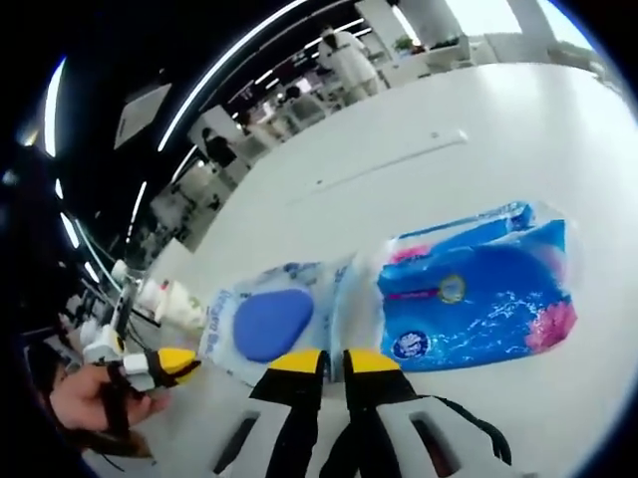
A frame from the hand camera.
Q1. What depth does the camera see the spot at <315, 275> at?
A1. About 0.194m

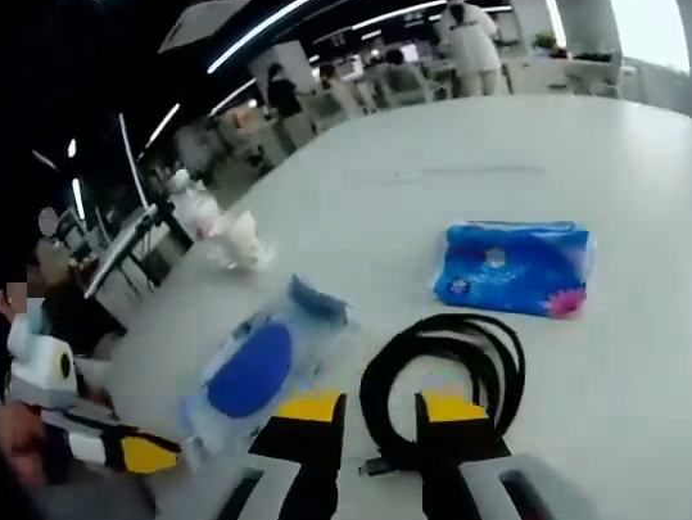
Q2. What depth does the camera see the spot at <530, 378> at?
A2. About 0.133m

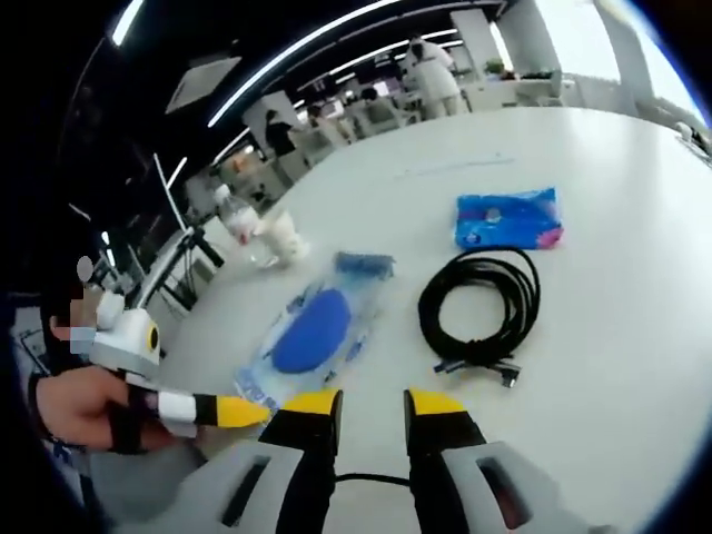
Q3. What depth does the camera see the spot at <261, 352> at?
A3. About 0.255m

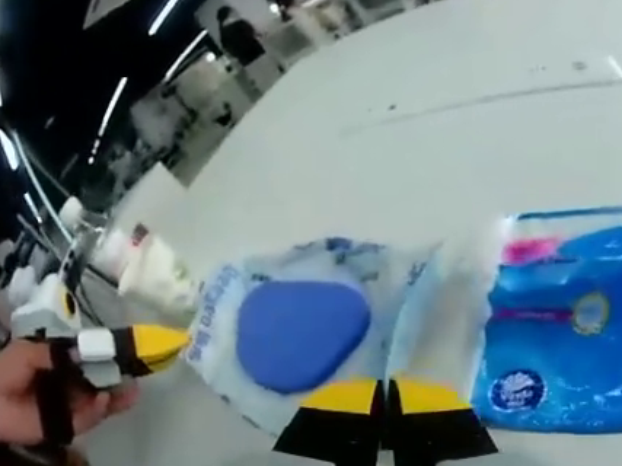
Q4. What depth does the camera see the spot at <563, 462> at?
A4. About 0.062m

